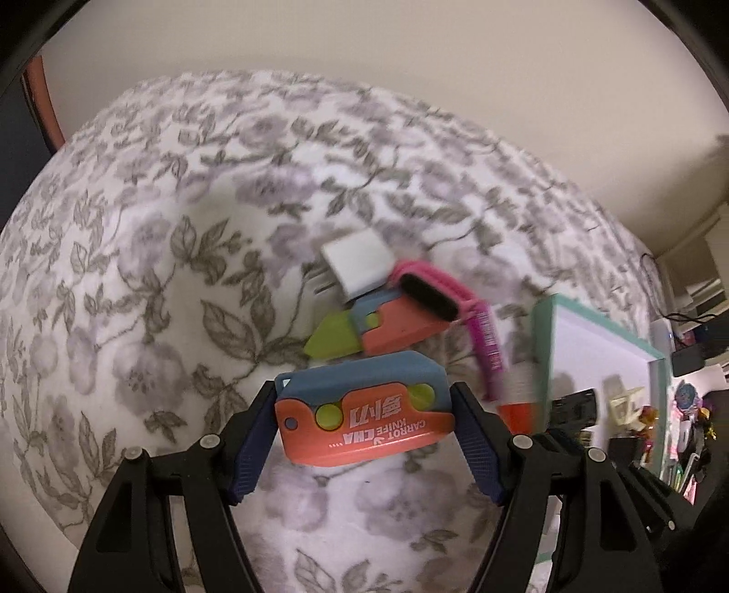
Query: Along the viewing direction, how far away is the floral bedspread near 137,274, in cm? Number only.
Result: 17.9
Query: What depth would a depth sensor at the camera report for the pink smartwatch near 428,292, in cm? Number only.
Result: 17.7
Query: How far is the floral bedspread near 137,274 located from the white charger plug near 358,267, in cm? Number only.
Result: 18.9
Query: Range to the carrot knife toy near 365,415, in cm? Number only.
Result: 10.1
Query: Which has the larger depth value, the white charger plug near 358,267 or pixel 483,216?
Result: pixel 483,216
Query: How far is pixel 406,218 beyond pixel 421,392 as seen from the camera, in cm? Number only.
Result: 13.4
